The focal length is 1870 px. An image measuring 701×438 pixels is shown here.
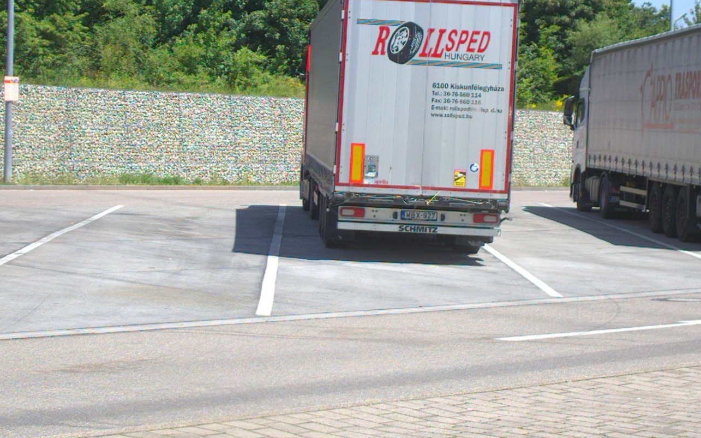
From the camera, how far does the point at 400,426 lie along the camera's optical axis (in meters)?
9.96

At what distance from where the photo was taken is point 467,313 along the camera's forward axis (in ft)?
64.8

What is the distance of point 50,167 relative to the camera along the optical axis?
49.1 meters

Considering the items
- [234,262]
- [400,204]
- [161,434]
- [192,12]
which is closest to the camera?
[161,434]

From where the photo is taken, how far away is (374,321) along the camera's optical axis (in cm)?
1861

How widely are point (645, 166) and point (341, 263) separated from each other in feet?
51.8

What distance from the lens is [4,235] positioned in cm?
2845

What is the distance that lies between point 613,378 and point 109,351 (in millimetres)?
4741

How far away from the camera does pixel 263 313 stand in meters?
19.1

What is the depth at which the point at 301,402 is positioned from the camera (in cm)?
1169

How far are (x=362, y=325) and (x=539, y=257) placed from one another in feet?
36.8

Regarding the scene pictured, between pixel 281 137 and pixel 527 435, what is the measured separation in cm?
4597

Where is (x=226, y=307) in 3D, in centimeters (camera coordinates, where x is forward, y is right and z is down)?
(1945, -129, 92)

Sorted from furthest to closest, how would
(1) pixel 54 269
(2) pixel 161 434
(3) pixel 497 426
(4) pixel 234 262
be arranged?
(4) pixel 234 262
(1) pixel 54 269
(3) pixel 497 426
(2) pixel 161 434

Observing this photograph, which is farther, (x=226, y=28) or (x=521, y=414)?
(x=226, y=28)

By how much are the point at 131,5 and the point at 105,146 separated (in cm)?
570

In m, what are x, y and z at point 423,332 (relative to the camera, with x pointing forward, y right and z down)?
(17.22, 0.67, 1.03)

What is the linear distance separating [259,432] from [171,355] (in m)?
5.39

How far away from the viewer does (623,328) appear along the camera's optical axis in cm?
1795

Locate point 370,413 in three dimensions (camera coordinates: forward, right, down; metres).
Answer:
(10.27, 0.11, 1.06)

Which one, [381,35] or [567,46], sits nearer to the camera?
[381,35]

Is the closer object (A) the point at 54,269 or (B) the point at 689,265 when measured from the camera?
(A) the point at 54,269

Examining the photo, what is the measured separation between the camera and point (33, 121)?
49.0 m
